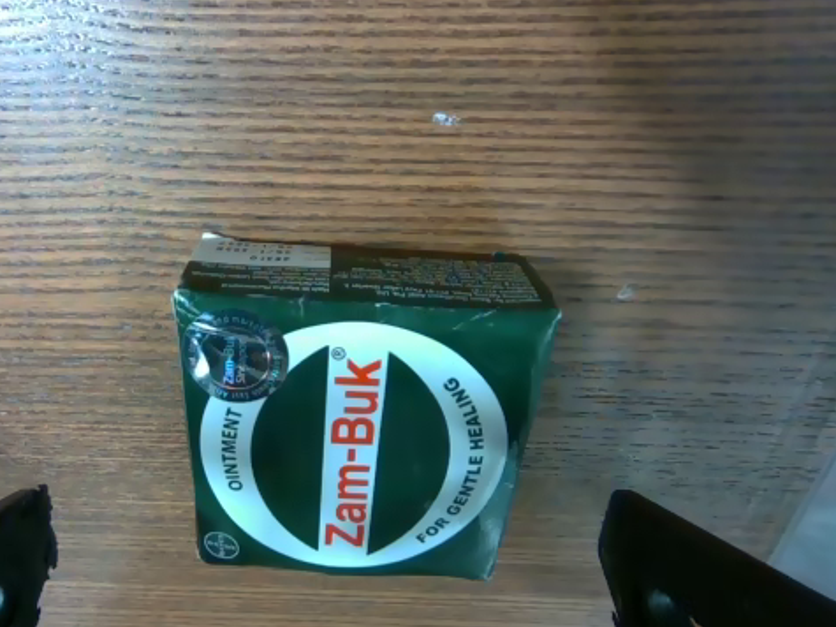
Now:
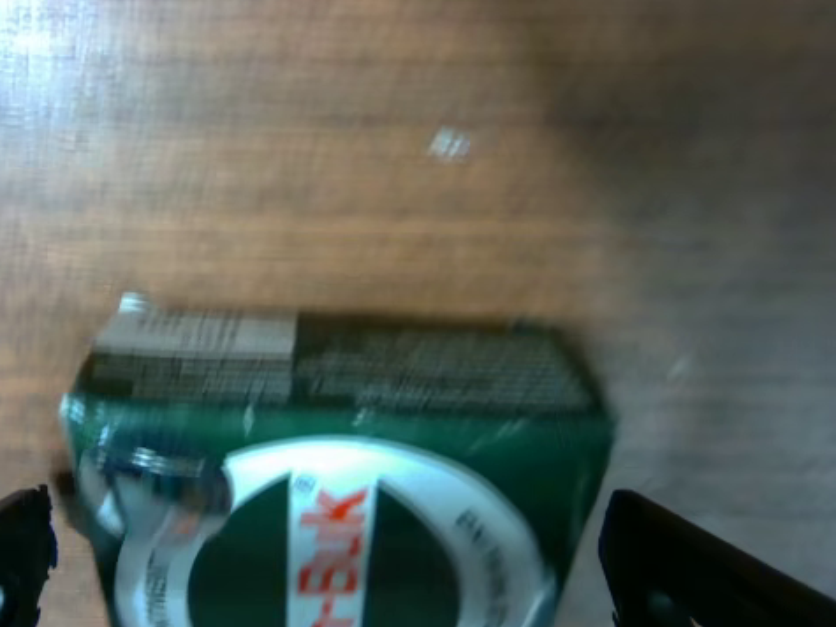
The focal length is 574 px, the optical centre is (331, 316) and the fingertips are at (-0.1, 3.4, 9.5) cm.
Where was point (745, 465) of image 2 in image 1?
[678, 375]
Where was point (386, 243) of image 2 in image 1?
[398, 193]
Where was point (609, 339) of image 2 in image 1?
[566, 267]
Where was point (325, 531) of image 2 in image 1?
[352, 390]
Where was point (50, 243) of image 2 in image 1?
[152, 192]
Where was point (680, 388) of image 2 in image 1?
[623, 309]
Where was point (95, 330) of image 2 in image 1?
[181, 257]
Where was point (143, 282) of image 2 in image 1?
[218, 222]
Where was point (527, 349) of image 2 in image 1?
[500, 269]
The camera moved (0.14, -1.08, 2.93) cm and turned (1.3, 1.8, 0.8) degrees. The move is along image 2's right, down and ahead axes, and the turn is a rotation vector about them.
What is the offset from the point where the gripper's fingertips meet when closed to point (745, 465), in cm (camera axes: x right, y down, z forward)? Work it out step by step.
Match in image 1: (678, 375)
Lens distortion: small
Without the rotation = (678, 375) rotated by (-1.3, -1.8, -0.8) degrees = (656, 382)
Shift in x = 656 − 745 = -89 px
Pixels from centre = 656 − 331 = 325 px
Depth = (focal length × move right − pixels from centre × move ahead) ÷ shift = (574 × 0.14 − 325 × 2.93) ÷ (-89) = (80.36 − 952.25) ÷ (-89) = -871.89 ÷ (-89) = 9.8 cm
Right of the camera = (x − centre x) × depth ÷ focal length = (745 − 331) × 9.8 ÷ 574 = 7.1 cm
Down from the camera = (y − centre y) × depth ÷ focal length = (465 − 316) × 9.8 ÷ 574 = 2.5 cm
From the fingertips = (right, down, depth) − fingertips = (7.1, 2.5, 9.8) − (-0.1, 3.4, 9.5) = (7.2, -0.9, 0.3) cm
Would closing now pinch that exact spot? no
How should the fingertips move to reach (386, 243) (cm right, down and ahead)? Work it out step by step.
Match in image 1: (398, 193)
Lens distortion: small
Without the rotation = (398, 193) rotated by (-1.3, -1.8, -0.8) degrees = (378, 206)
Shift in y = 206 − 243 = -37 px
Pixels from centre = 206 − 316 = -110 px
Depth = (focal length × move down − pixels from centre × move ahead) ÷ shift = (574 × (-1.08) − (-110) × 2.93) ÷ (-37) = (-619.92 − (-322.3)) ÷ (-37) = -297.62 ÷ (-37) = 8.0 cm
Right of the camera = (x − centre x) × depth ÷ focal length = (386 − 331) × 8.0 ÷ 574 = 0.8 cm
Down from the camera = (y − centre y) × depth ÷ focal length = (243 − 316) × 8.0 ÷ 574 = -1.0 cm
From the fingertips = (right, down, depth) − fingertips = (0.8, -1.0, 8.0) − (-0.1, 3.4, 9.5) = (0.9, -4.4, -1.5) cm
Would closing now pinch that exact spot? no
